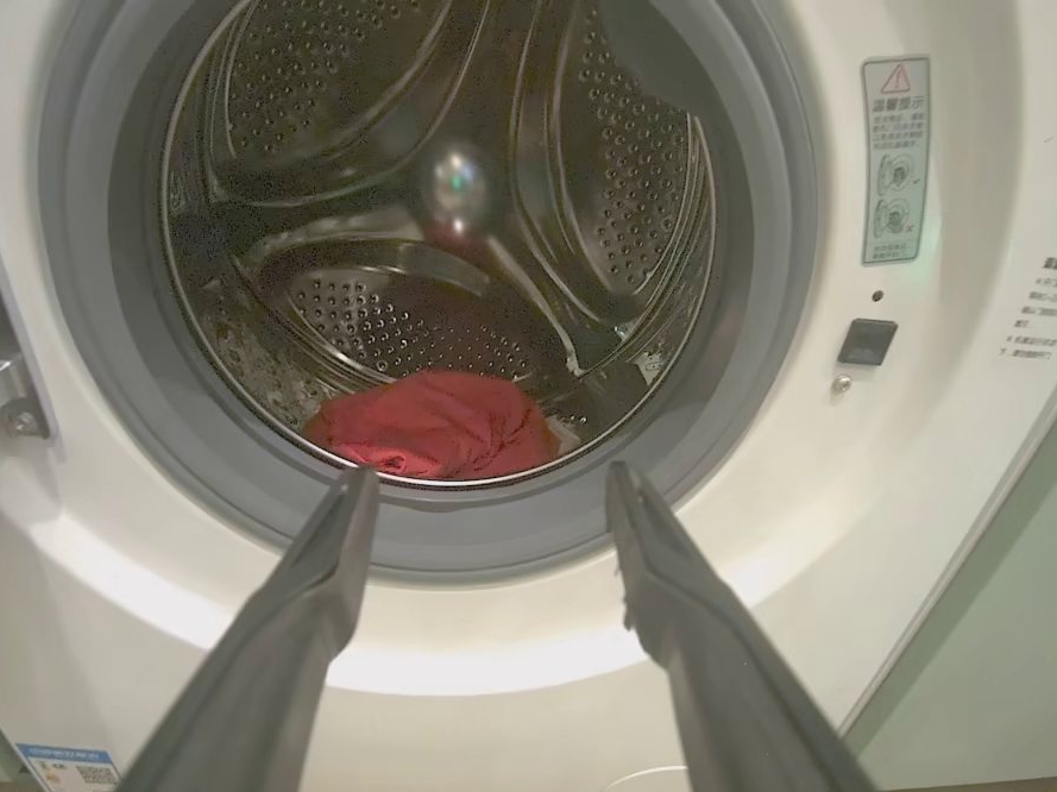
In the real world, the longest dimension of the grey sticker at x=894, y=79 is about 8 cm.
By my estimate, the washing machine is 24 cm from the camera.
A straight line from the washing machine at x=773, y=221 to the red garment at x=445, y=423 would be 32 cm long.
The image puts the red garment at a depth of 50 cm.
